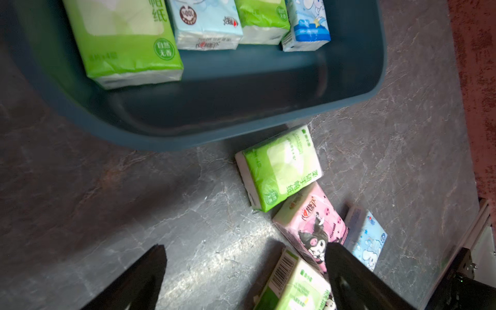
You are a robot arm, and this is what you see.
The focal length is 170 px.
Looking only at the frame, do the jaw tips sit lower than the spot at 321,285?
No

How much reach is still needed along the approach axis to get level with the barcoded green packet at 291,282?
~0.026 meters

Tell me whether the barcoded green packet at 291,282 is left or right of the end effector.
Right

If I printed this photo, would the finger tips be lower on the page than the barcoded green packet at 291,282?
No

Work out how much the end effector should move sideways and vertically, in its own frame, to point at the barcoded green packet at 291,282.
0.039 meters right / 0.075 meters down

